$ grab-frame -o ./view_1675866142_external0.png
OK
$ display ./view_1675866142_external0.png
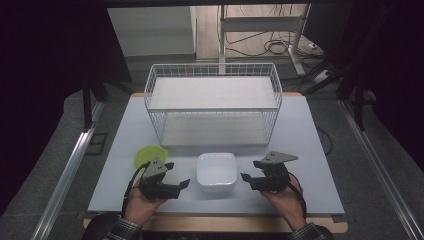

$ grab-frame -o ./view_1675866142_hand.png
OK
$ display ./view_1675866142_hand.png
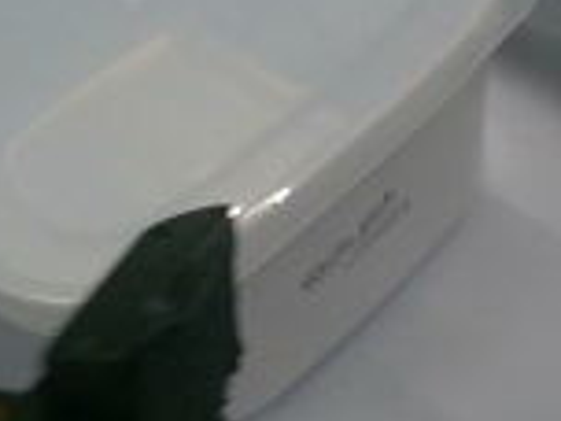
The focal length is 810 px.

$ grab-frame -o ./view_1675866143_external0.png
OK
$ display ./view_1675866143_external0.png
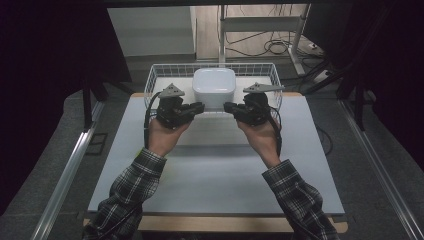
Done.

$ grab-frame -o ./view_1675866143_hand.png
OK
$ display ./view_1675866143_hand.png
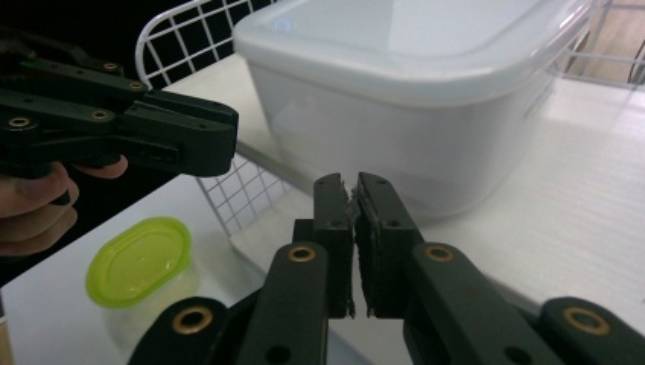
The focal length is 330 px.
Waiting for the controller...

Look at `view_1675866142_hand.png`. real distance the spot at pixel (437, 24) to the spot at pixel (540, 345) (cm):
7.5
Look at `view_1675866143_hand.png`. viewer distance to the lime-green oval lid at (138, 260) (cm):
33.4
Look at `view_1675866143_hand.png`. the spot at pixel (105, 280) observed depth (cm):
31.9
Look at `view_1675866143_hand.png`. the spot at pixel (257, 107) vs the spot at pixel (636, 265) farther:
spot at pixel (257, 107)
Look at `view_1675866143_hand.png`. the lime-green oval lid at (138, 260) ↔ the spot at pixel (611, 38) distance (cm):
248.3
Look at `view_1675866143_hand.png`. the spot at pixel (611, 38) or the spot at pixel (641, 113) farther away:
spot at pixel (611, 38)
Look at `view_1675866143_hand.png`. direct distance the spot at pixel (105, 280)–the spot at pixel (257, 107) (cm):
24.2
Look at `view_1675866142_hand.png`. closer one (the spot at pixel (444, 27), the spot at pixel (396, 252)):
spot at pixel (444, 27)
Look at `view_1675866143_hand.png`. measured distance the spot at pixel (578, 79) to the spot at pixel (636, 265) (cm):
12.6
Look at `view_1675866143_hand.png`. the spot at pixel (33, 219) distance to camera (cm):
15.1
